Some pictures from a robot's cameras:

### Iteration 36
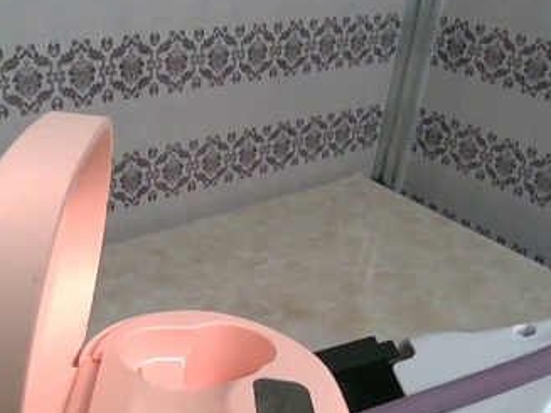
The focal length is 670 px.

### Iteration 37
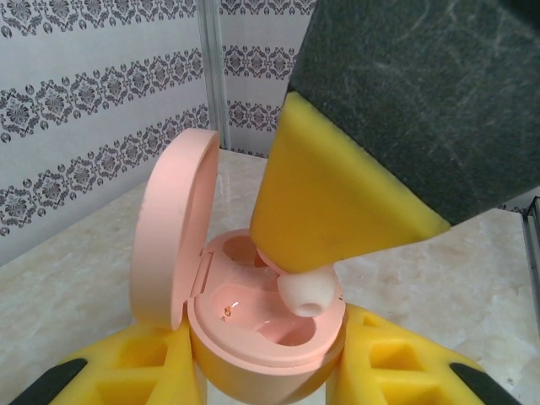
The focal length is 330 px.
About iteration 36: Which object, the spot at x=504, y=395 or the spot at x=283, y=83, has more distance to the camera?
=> That would be the spot at x=283, y=83.
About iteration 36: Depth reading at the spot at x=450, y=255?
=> Somewhere near 85.0 centimetres.
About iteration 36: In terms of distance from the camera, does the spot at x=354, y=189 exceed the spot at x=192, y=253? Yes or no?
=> yes
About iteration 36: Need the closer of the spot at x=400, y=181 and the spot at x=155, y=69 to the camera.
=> The closer one is the spot at x=155, y=69.
